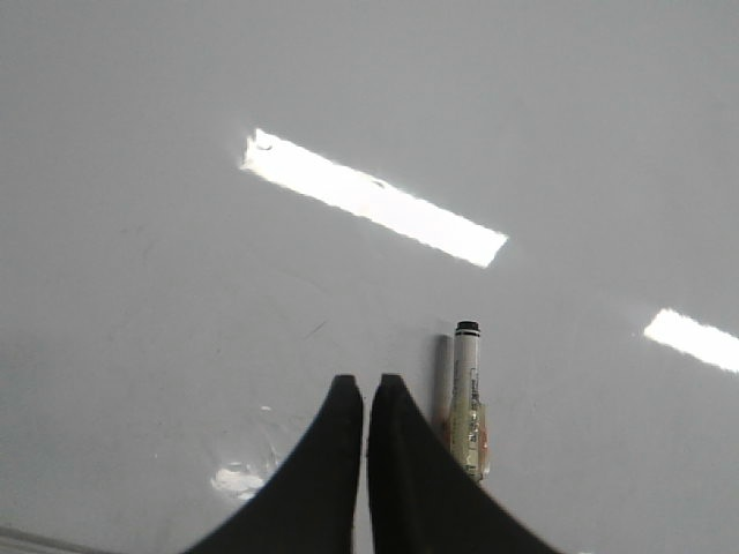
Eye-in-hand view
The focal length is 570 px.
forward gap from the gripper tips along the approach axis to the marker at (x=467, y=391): 181mm
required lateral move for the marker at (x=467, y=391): right
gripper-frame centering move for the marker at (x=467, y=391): right 59mm, then down 117mm
